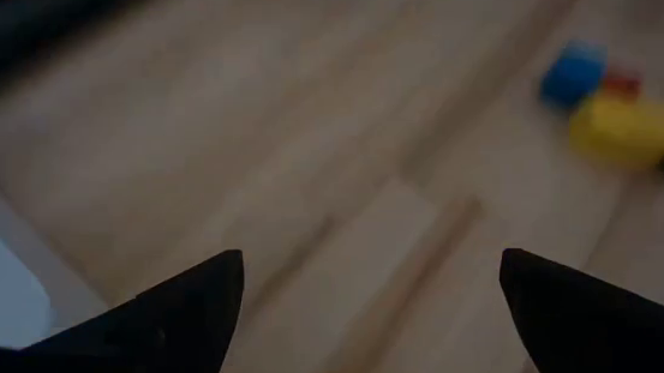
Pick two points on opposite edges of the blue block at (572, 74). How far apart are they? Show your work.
True size ~ 3.4 cm
Opposite edges: (553, 65), (597, 87)
Apparent size = sqrt((597 - 553)**2 + (87 - 65)**2) = 49 px
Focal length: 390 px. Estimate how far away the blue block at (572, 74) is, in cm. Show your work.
Depth = focal length * true size / apparent size = 390 * 3.4 / 49 = 27.1 cm
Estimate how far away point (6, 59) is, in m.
0.271
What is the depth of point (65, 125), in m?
0.259
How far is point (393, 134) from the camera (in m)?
0.276
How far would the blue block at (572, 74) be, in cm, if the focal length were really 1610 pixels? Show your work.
Depth = focal length * true size / apparent size = 1610 * 3.4 / 49 = 111.7 cm
